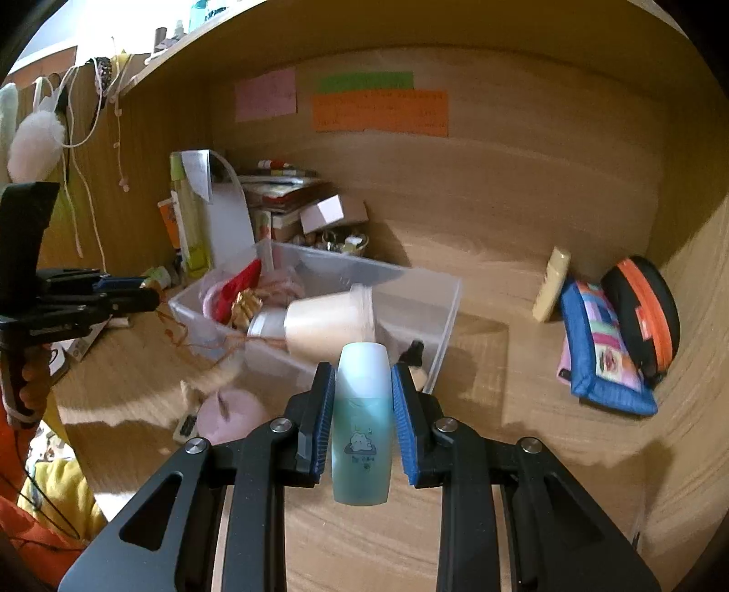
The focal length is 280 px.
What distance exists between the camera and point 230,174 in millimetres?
316

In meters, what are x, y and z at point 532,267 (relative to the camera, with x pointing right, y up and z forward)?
(0.241, 0.050, 0.341)

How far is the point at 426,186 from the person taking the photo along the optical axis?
0.358 meters

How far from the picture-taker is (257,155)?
443mm

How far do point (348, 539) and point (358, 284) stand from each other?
0.261 meters

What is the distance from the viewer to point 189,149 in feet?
1.379

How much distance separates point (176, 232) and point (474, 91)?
539 millimetres

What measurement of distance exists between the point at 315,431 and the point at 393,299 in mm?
255

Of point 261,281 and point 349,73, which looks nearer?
point 261,281

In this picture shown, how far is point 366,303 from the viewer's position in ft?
0.651

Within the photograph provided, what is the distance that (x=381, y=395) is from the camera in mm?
104

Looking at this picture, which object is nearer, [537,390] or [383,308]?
[537,390]

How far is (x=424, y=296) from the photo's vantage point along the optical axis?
297mm

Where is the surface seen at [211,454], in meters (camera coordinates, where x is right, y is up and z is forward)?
(-0.042, -0.043, 0.063)

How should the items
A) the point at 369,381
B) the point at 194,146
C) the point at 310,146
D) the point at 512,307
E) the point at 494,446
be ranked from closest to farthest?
1. the point at 494,446
2. the point at 369,381
3. the point at 512,307
4. the point at 310,146
5. the point at 194,146

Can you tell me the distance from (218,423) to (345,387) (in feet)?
0.439

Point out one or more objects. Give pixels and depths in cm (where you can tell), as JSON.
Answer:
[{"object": "teal bottle", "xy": [361, 428], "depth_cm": 9.6}, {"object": "blue pouch", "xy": [597, 354], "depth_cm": 19.1}, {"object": "tile", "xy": [187, 425], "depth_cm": 19.4}, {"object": "orange-black case", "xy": [647, 314]}, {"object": "cream cup", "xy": [328, 325], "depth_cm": 19.8}, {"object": "orange string", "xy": [266, 339]}]

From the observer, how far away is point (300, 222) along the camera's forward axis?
0.398 metres
